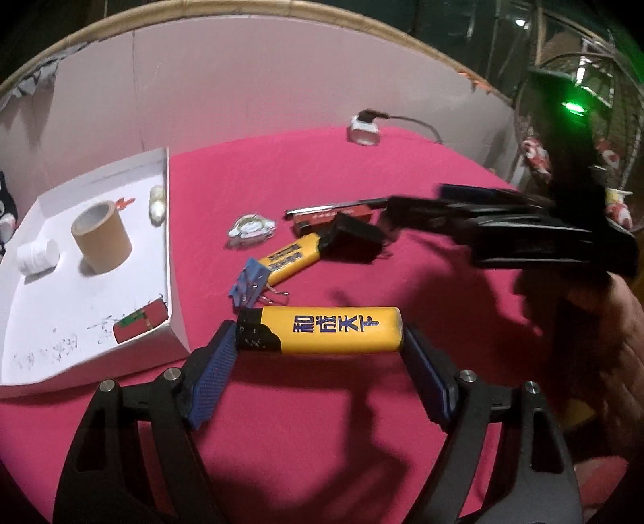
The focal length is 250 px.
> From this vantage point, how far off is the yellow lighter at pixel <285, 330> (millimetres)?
106
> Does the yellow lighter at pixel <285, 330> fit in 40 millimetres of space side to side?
Yes
